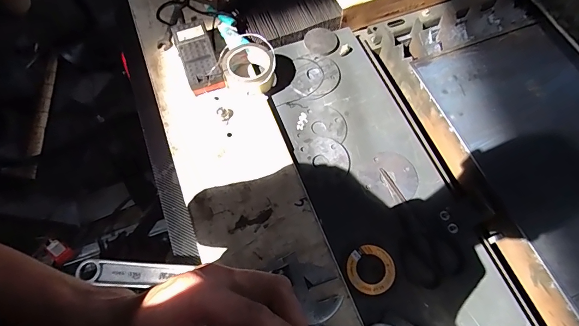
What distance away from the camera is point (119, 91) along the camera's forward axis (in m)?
1.642

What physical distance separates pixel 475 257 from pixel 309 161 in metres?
0.334

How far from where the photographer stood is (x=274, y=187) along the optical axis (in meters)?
0.661

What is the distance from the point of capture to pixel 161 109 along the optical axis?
0.730 m

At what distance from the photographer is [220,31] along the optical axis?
2.615ft

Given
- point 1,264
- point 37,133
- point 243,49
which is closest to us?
point 1,264

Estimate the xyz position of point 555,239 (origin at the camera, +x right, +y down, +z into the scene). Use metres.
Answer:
(0.445, 0.127, 0.608)

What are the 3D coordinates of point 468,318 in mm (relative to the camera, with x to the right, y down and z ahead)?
(287, 250, 585)

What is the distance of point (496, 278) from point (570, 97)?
0.394 metres

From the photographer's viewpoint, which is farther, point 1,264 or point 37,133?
point 37,133

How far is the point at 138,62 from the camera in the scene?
177.0cm

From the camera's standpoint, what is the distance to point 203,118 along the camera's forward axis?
716 mm

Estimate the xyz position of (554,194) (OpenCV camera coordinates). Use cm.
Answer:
(46.6, 5.6, 64.0)

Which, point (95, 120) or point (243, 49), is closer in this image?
point (243, 49)

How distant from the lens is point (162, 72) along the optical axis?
76.9 centimetres

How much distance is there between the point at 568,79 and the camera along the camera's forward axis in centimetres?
72.8

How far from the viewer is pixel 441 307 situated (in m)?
0.591

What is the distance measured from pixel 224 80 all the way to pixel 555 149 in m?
0.637

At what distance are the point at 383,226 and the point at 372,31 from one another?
497 mm

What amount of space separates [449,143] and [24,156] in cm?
160.3

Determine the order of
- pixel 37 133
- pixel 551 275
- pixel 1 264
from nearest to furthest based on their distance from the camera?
pixel 1 264
pixel 551 275
pixel 37 133

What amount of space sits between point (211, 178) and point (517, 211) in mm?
545

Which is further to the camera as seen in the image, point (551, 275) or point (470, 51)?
point (470, 51)
